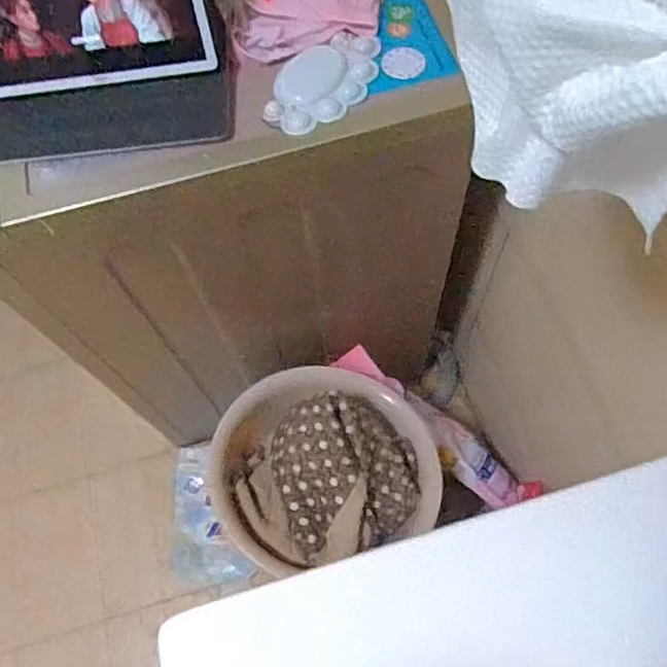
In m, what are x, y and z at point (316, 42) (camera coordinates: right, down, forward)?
(-0.019, -0.325, 0.672)

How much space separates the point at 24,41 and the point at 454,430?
88.3 centimetres

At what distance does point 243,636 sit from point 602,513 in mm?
293

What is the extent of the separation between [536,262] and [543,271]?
0.076ft

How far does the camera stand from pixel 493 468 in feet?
3.660

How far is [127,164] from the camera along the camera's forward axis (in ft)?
1.999

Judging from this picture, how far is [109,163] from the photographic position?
0.611 meters

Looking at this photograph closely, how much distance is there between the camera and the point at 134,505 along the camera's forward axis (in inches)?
51.64

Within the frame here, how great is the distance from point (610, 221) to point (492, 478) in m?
0.601

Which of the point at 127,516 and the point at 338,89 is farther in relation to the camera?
the point at 127,516

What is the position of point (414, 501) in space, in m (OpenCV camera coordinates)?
(0.125, 0.261, 0.931)

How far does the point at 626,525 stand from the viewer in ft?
1.530

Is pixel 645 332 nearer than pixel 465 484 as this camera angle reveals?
Yes

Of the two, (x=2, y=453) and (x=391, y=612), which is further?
(x=2, y=453)

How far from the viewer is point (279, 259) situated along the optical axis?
811 millimetres

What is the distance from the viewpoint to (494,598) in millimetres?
459

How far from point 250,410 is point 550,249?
510 mm

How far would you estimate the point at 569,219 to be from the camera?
2.384 ft

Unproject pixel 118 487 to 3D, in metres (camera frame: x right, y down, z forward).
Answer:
(-0.482, 0.346, 1.348)

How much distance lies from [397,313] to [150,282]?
0.428m

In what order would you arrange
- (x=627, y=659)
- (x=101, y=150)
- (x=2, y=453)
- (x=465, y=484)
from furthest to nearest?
(x=2, y=453)
(x=465, y=484)
(x=101, y=150)
(x=627, y=659)

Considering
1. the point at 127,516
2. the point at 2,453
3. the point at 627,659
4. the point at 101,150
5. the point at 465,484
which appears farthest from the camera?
the point at 2,453

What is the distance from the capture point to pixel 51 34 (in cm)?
60.5
